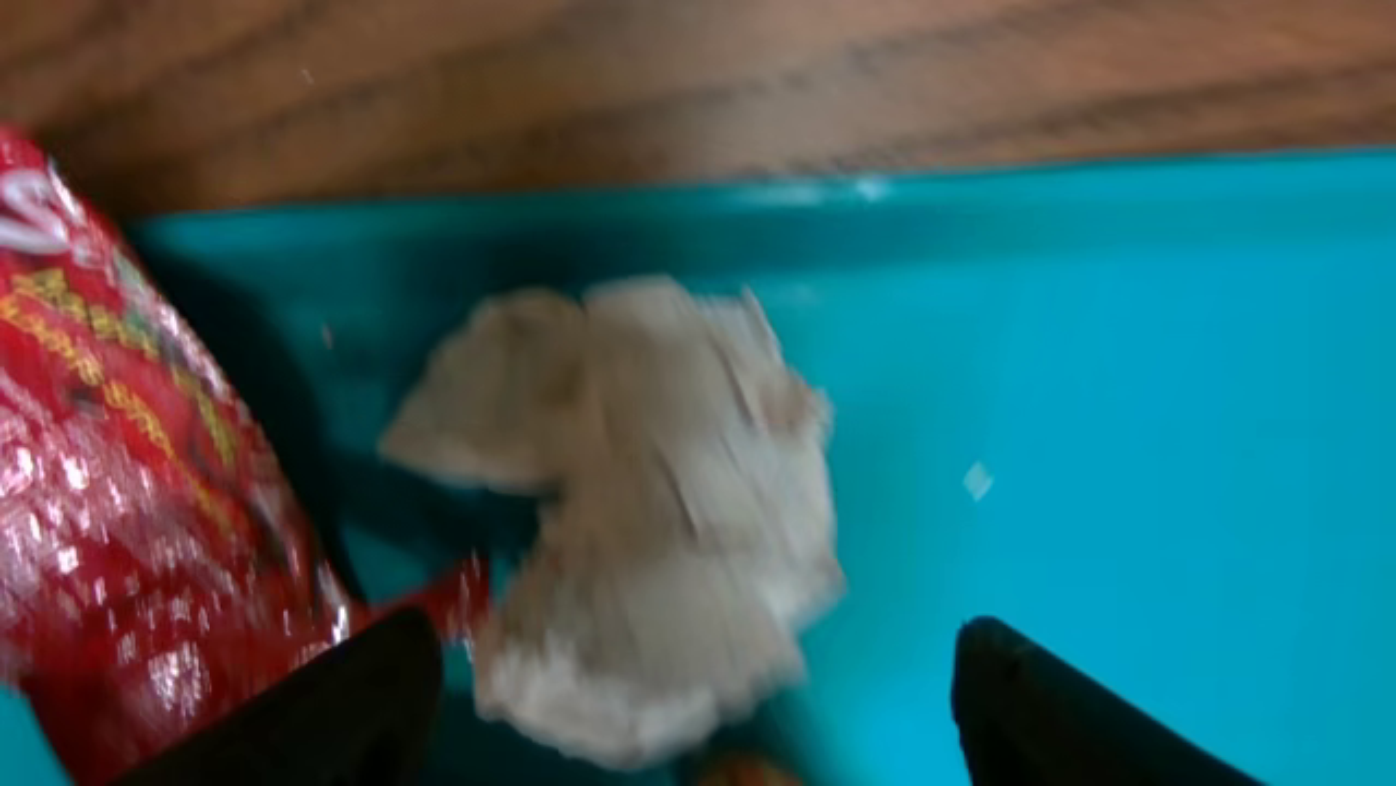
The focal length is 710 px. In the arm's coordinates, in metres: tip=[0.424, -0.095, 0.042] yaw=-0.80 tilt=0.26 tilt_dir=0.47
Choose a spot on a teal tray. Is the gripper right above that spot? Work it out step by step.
Teal tray: at (1102, 330)
Spot straight below the gripper: (693, 638)
Error right in the image ≈ 0.084 m
Error up in the image ≈ 0.037 m
Image right, in the arm's axes = (cos(yaw), sin(yaw)) = (cos(-0.80), sin(-0.80)) = (0.697, -0.717)
Image up, in the arm's axes = (-sin(yaw), cos(yaw)) = (0.717, 0.697)
Move = error right × image right + error up × image up = 0.084 × (0.697, -0.717) + 0.037 × (0.717, 0.697) = (0.085, -0.034) m
Target = tip + move = (0.424, -0.095) + (0.085, -0.034) = (0.509, -0.129) m
Distance to move = √(0.085² + (-0.034)²) = 0.092 m
Lined up (within 0.02 m)? 0.092 ≥ 0.02, so no
